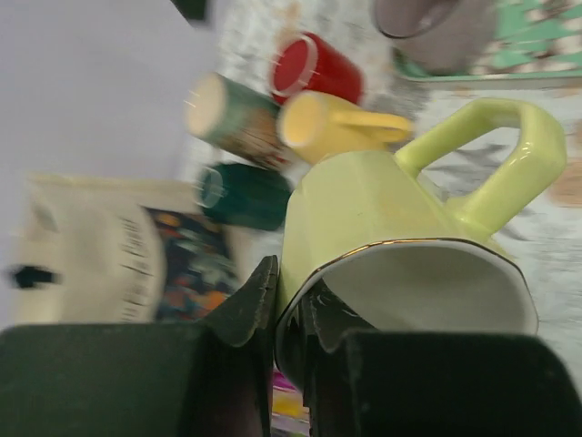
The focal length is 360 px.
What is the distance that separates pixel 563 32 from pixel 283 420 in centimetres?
42.6

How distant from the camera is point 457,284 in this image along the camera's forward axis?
0.423 feet

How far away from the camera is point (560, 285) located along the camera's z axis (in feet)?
0.896

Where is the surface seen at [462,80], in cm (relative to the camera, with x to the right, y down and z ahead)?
(16.0, -13.3, 33.1)

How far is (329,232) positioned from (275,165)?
36.8 cm

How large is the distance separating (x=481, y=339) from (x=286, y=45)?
420 mm

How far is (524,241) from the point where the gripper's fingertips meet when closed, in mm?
243

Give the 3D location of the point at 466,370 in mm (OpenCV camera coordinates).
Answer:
(15, 13, 31)

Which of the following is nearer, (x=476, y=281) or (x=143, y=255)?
(x=476, y=281)

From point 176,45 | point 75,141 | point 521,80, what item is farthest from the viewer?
point 176,45

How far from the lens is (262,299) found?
0.321 ft

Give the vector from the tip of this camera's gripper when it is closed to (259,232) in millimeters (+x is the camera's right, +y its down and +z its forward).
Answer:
(-45, -4, 358)

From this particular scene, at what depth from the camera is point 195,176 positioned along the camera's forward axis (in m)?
0.643

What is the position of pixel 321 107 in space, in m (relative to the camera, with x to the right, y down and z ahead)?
(0.027, -0.105, 0.326)

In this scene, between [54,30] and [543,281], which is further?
[54,30]

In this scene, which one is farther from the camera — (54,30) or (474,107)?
(54,30)

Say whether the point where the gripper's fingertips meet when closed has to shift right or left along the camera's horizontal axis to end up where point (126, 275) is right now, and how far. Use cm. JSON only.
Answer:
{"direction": "left", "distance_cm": 16.3}

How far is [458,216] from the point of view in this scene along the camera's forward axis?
10.6cm

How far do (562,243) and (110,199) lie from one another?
0.440 metres

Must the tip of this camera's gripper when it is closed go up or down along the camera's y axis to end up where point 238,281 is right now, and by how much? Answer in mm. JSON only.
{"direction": "down", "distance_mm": 64}

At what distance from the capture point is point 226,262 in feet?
1.583

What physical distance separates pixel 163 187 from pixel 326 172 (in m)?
0.388

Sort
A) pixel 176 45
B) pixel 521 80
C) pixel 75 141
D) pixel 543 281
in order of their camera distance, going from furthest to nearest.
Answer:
pixel 176 45, pixel 75 141, pixel 521 80, pixel 543 281

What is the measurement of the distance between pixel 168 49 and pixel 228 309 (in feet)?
2.088

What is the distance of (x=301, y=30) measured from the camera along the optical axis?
1.669 feet

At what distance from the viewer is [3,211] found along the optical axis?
515 millimetres

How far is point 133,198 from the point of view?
427mm
